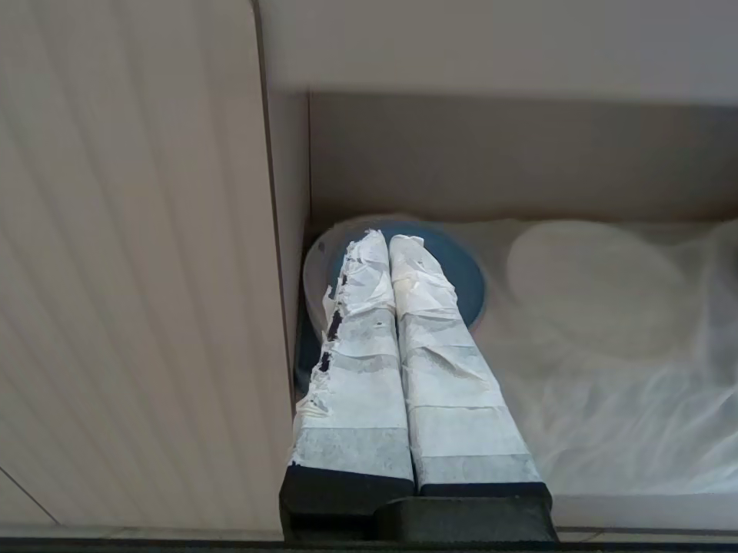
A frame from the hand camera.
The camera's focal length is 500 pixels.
Pixel (628, 55) and the blue plate located at (460, 269) sit about 36.8 cm from each other.
The blue plate located at (460, 269) has a depth from the camera of 63.7 cm.
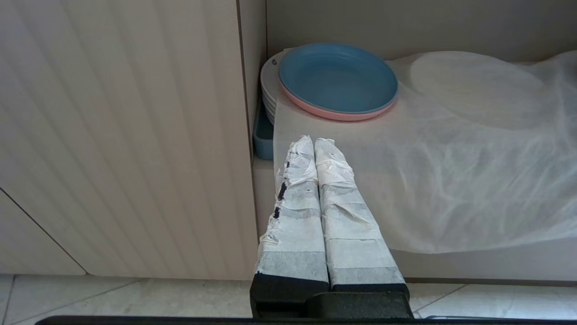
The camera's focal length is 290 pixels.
The ribbed beige cabinet door located at (121, 136) and pixel (28, 191) sit about 21.7 cm from each other.
The ribbed beige cabinet door located at (121, 136) has a depth from the camera of 36.7 cm.
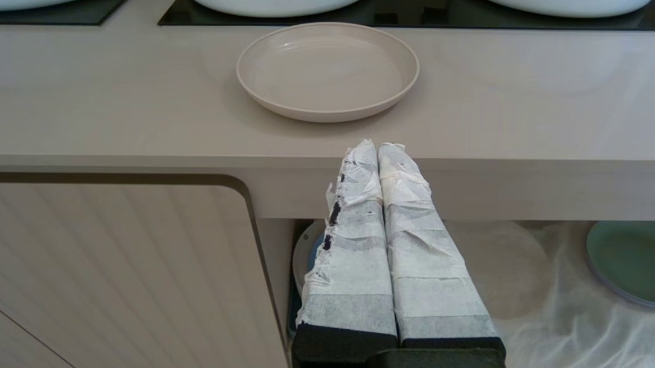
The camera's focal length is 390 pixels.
Pixel (567, 144) and the cream-beige plate located at (328, 71) sit about 25.7 cm from each other.
The cream-beige plate located at (328, 71) has a depth from the camera of 45.0 cm.
